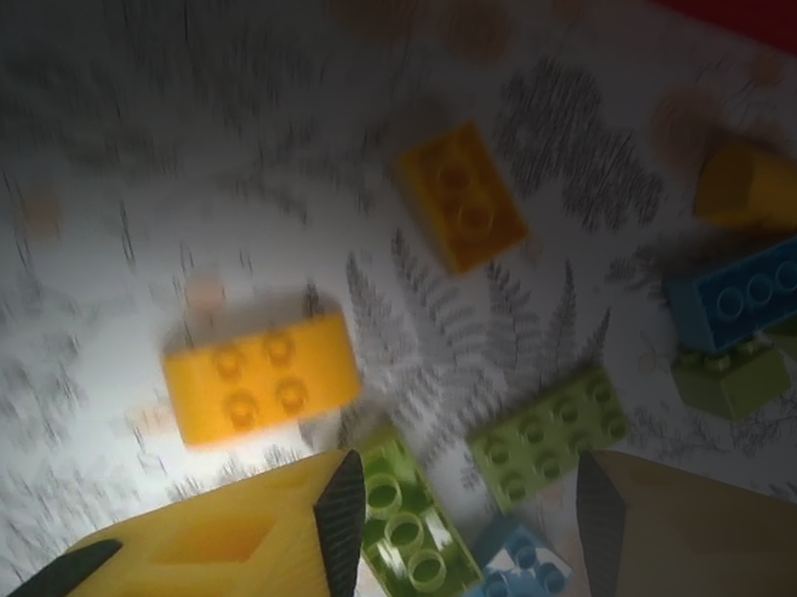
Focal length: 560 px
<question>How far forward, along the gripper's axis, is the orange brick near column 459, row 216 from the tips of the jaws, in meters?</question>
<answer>0.117 m more.</answer>
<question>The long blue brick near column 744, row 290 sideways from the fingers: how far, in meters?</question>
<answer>Approximately 0.116 m right.</answer>
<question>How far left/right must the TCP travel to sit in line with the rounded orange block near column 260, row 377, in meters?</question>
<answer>Approximately 0.068 m left.</answer>
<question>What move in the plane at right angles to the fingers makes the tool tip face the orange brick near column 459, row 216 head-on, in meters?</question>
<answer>Go 0.003 m left and 0.004 m up.</answer>
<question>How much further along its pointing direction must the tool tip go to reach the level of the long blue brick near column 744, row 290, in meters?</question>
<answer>The long blue brick near column 744, row 290 is 0.135 m ahead.</answer>
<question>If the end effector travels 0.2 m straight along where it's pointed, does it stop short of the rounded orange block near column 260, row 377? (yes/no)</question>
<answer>no</answer>
